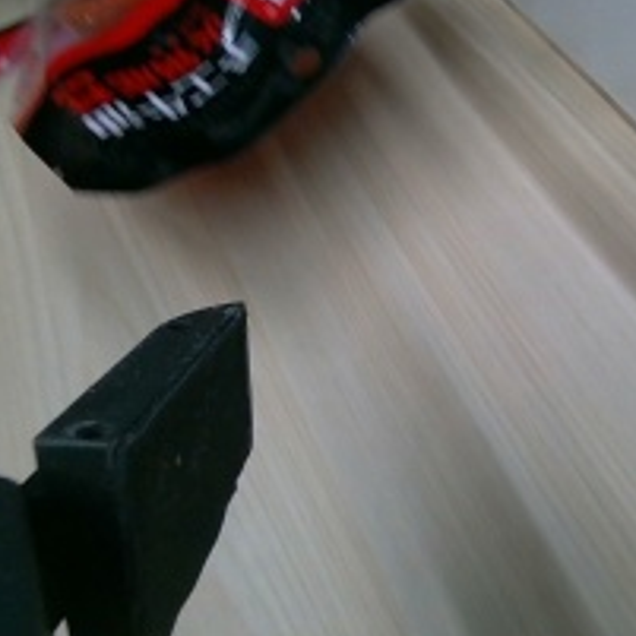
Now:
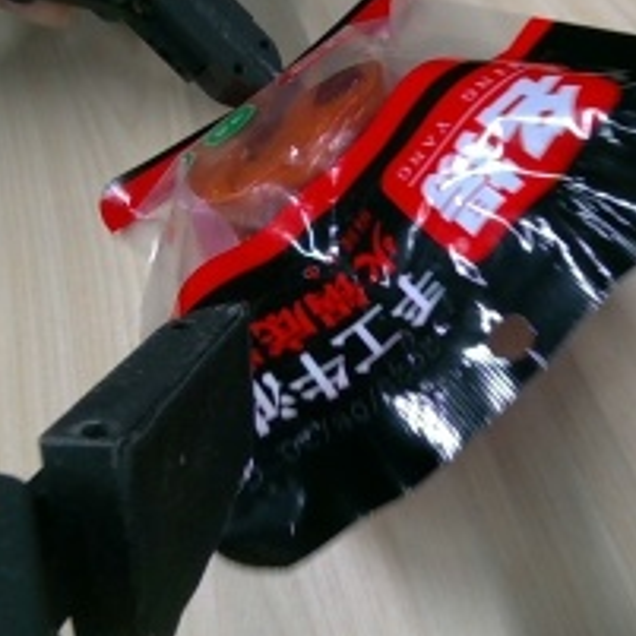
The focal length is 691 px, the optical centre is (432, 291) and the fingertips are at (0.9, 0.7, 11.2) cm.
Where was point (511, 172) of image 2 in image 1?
out of view
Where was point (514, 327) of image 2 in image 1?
[308, 57]
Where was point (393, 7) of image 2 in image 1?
out of view
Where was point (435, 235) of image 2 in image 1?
[250, 9]
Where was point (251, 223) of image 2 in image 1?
[105, 26]
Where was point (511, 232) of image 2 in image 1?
[306, 1]
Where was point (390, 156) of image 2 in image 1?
out of view
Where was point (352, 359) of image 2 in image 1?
[189, 97]
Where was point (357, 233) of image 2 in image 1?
[191, 19]
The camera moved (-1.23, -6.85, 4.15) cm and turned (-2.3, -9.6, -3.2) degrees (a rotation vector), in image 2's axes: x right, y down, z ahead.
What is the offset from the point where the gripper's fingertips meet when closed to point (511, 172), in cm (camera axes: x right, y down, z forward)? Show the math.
Match in image 1: out of view, so can't triangulate
Depth by eye: about 12.1 cm
Right of the camera = (x - centre x) * depth / focal length = (511 - 432) * 12.1 / 691 = 1.4 cm
Down from the camera = (y - centre y) * depth / focal length = (172 - 291) * 12.1 / 691 = -2.1 cm
Offset = (right, down, depth) - fingertips = (1.4, -2.1, 12.1) - (0.9, 0.7, 11.2) = (0.5, -2.8, 0.9) cm
Would closing now pinch that exact spot? no
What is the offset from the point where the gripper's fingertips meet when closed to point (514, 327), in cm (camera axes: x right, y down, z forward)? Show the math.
Match in image 1: (308, 57)
Lens distortion: small
Without the rotation = (308, 57) rotated by (2.3, 9.6, 3.2) degrees = (438, 26)
Parallax in y = 26 - 327 = -301 px
Pixels from centre = 26 - 291 = -265 px
Depth = (focal length * move down - pixels from centre * move ahead) / parallax = (691 * (-6.85) - (-265) * 4.15) / (-301) = (-4733.35 - (-1099.75)) / (-301) = -3633.6 / (-301) = 12.1 cm
Right of the camera = (x - centre x) * depth / focal length = (514 - 432) * 12.1 / 691 = 1.4 cm
Down from the camera = (y - centre y) * depth / focal length = (327 - 291) * 12.1 / 691 = 0.6 cm
Offset = (right, down, depth) - fingertips = (1.4, 0.6, 12.1) - (0.9, 0.7, 11.2) = (0.5, -0.1, 0.9) cm
Would closing now pinch that exact spot? maybe
